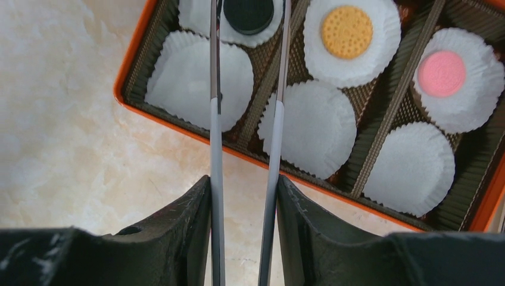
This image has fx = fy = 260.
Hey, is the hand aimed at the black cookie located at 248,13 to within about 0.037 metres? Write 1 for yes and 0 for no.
1
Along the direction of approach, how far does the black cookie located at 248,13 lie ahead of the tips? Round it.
approximately 16 centimetres
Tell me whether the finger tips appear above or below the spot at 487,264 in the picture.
above
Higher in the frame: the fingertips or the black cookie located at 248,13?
the black cookie located at 248,13
